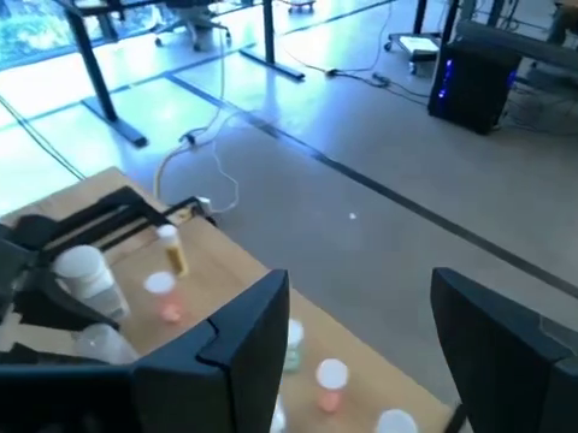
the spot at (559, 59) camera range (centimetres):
231
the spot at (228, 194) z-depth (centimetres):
207
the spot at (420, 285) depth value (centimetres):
163
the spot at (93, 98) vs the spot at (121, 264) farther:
spot at (93, 98)
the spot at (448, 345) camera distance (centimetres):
9
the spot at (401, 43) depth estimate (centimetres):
339
